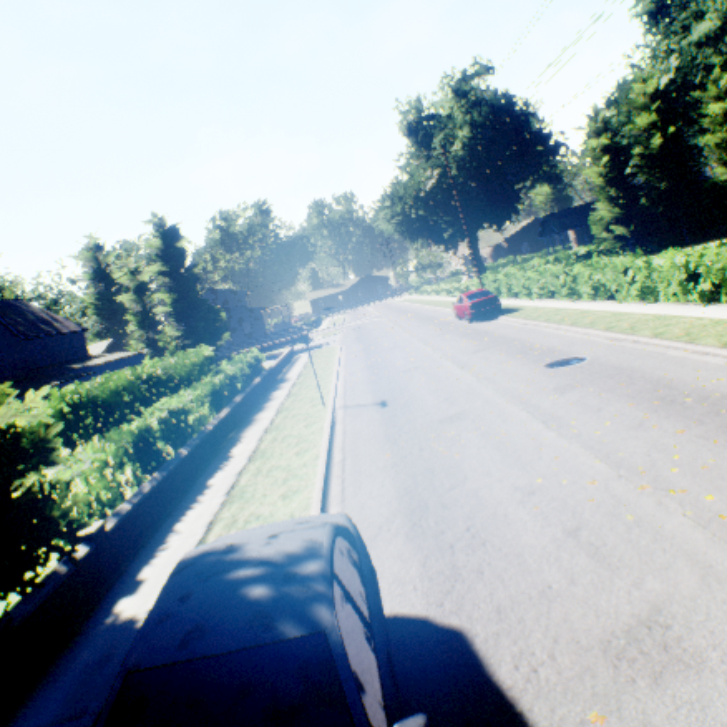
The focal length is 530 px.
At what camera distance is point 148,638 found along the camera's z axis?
11.9ft

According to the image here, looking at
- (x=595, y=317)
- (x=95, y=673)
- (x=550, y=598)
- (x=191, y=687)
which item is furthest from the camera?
(x=595, y=317)

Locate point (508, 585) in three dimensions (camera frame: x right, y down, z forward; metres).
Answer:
(1.52, 2.31, 6.13)

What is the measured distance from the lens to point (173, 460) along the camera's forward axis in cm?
1247

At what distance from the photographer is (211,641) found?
348 centimetres

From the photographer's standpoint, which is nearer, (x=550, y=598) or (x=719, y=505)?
(x=550, y=598)

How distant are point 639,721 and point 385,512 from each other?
480cm

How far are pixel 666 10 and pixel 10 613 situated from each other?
73083 millimetres

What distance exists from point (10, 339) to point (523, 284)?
36.6 metres

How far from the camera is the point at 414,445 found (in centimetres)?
1158

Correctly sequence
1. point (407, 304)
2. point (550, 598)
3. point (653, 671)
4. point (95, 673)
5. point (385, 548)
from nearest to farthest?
point (653, 671) < point (550, 598) < point (95, 673) < point (385, 548) < point (407, 304)

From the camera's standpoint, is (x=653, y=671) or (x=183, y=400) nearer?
(x=653, y=671)

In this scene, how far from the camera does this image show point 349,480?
10599 mm

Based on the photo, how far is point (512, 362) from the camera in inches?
669

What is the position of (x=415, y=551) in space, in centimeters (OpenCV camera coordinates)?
(65, 239, 732)

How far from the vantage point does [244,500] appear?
35.1ft

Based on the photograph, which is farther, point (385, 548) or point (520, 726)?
point (385, 548)

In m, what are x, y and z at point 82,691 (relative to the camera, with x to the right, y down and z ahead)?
(-3.07, 3.50, 6.05)

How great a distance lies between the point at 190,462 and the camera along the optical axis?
1331 cm

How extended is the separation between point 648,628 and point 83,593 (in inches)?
284

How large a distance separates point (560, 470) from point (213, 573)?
595 centimetres

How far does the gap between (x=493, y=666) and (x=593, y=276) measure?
2184 centimetres

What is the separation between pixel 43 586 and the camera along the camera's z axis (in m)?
7.05
